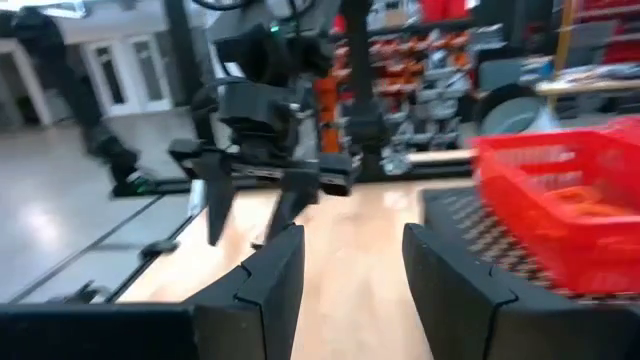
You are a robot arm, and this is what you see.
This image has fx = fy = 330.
The estimated depth of the surface at (x=20, y=192) from the camera is 359 cm.
Relative to the camera, the surface at (x=509, y=66) sits at a depth of 191 cm.
From the viewpoint of this photo, the surface at (x=38, y=132) is 531 cm away.
